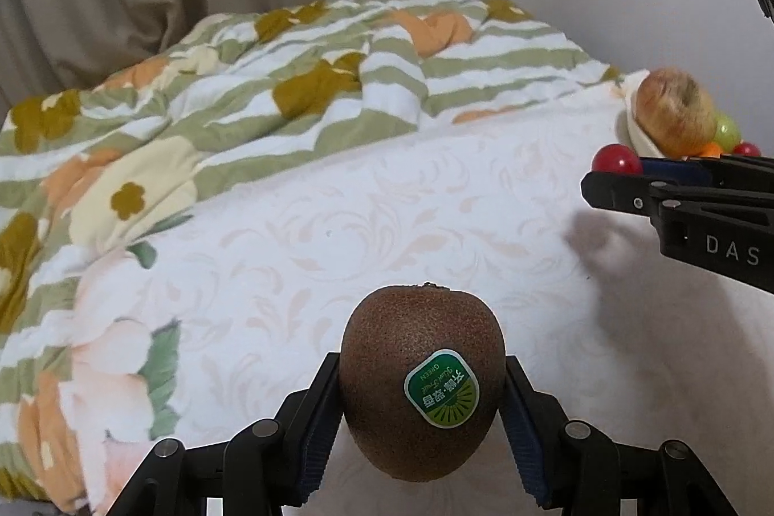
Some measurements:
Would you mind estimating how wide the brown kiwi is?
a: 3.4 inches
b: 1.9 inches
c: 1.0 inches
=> b
